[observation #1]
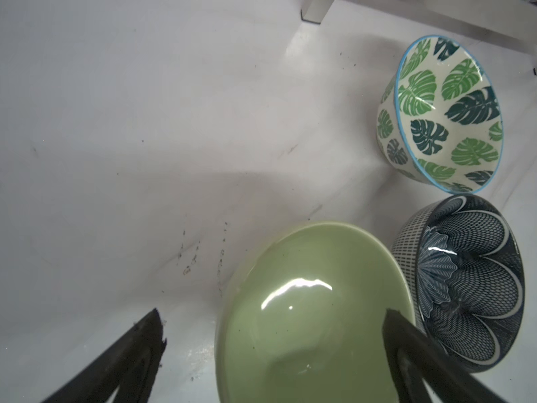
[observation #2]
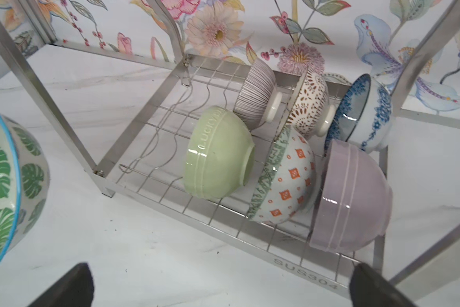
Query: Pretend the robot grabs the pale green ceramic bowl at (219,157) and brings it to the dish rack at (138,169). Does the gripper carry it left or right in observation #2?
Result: Left
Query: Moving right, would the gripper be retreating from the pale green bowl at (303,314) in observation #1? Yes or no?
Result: No
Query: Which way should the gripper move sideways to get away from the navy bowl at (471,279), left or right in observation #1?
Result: Left
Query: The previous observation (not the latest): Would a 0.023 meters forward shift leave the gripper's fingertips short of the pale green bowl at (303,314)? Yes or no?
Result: Yes
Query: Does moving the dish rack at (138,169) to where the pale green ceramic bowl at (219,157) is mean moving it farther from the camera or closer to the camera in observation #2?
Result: Closer
